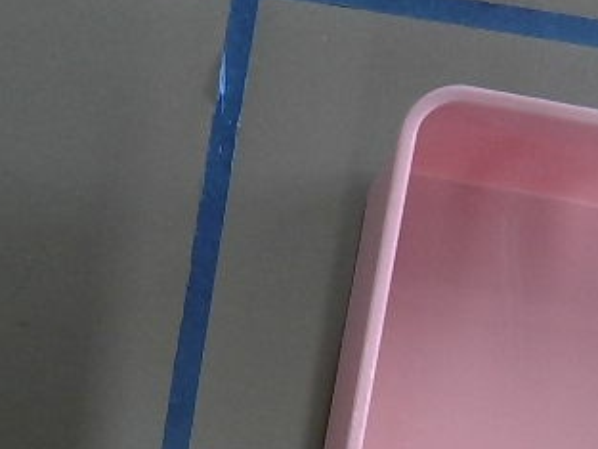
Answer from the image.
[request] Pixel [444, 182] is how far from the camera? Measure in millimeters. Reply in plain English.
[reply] In camera coordinates, pixel [444, 182] has a depth of 331 mm.
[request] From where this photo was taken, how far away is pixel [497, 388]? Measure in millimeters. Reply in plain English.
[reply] From the lens, pixel [497, 388] is about 332 mm away.
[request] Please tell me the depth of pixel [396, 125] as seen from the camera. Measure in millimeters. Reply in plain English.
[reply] The depth of pixel [396, 125] is 336 mm.
